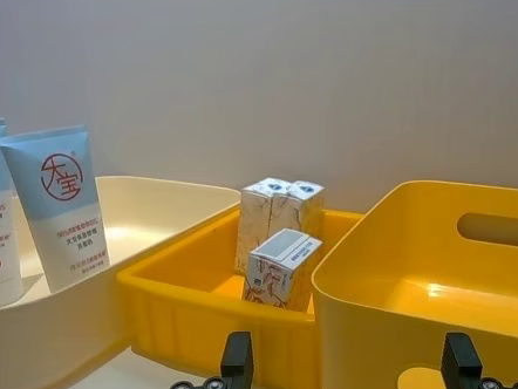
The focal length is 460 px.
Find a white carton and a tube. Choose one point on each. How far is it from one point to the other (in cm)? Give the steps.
White carton: pixel (280, 266), depth: about 31.2 cm
Tube: pixel (49, 162), depth: about 35.8 cm
Offset across the image: about 20.2 cm
Depth offset = 35.8 - 31.2 = 4.6 cm
Total distance = sqrt(offset across the image^2 + depth offset^2) = sqrt(20.2^2 + 4.6^2) = 20.7 cm
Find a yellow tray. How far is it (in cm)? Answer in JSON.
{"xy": [184, 305], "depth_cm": 33.1}
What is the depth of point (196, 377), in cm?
36.0
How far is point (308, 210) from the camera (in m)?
0.482
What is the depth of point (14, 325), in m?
0.300
